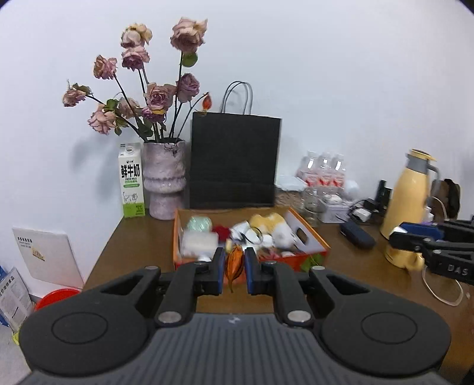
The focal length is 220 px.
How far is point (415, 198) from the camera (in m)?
0.509
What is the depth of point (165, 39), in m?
0.544
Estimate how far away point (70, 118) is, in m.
0.587
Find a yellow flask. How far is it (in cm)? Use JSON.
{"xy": [408, 200], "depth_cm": 52.6}
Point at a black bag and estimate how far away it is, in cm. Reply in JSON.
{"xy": [235, 163], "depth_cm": 61.9}
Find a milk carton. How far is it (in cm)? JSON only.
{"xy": [131, 181], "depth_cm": 60.8}
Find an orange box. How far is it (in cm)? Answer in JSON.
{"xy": [307, 234], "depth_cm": 52.5}
